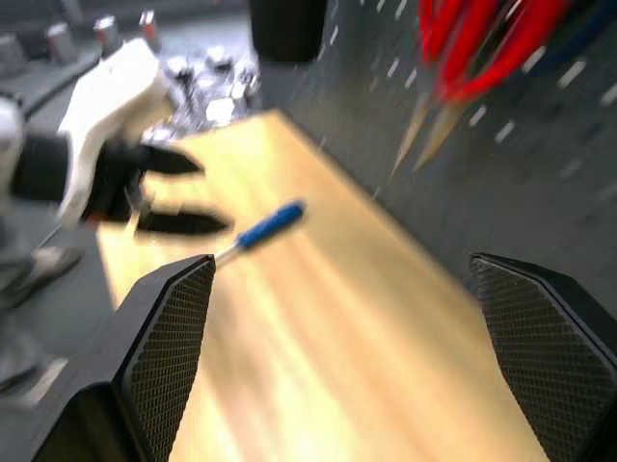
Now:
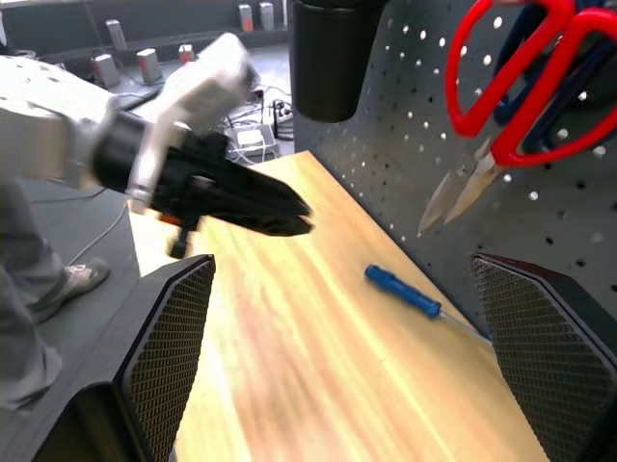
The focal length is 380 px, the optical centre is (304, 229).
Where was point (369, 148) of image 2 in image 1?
[338, 98]
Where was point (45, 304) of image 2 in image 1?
[14, 290]
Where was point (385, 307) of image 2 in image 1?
[359, 259]
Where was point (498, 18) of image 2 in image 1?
out of view
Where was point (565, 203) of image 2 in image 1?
[538, 130]
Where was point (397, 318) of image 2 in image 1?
[372, 268]
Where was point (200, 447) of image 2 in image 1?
hidden
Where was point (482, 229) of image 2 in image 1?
[455, 170]
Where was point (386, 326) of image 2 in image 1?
[361, 277]
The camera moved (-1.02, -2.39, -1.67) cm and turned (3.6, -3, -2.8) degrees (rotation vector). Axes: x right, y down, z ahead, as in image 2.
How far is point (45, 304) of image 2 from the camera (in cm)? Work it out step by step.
In image 1: (14, 290)
Lens distortion: small
Without the rotation = (14, 290) rotated by (-3.6, 3, 2.8) degrees = (38, 299)
Parallax in x = 38 - 45 = -7 px, too small to triangulate
Depth ~ 121.0 cm
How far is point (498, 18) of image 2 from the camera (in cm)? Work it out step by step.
In image 1: out of view, so can't triangulate
Depth ~ 25.5 cm
